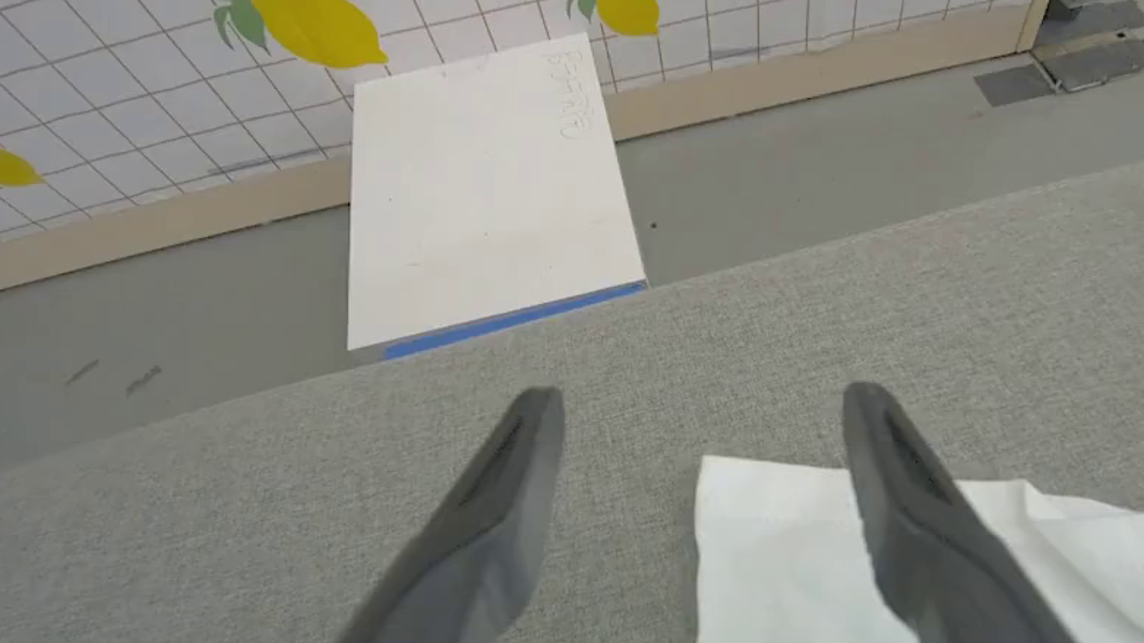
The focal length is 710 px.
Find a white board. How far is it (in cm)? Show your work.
Location: (484, 186)
Opposite edges: (349, 227), (618, 162)
Size in the image = sqrt((618 - 349)^2 + (227 - 162)^2) = 277 px
Physical size ≈ 22.0 cm
Distance from the camera = focal length * physical size / size in the image = 710 * 22.0 / 277 = 56.4 cm
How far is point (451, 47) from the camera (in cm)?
63.2
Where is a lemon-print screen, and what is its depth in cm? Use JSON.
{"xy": [185, 5], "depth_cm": 54.7}
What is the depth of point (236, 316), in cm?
71.2
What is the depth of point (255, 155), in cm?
68.3
